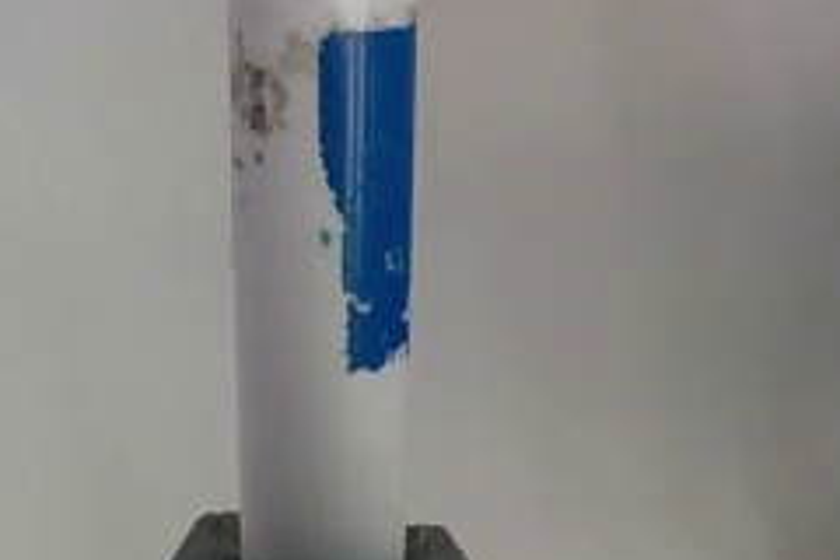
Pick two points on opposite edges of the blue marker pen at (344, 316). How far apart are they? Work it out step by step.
Physical size ≈ 1.4 cm
Endpoints: (236, 316), (407, 316)
Size in the image = 407 - 236 = 171 px
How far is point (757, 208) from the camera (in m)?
0.450
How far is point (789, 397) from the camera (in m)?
0.433
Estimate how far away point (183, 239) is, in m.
0.415
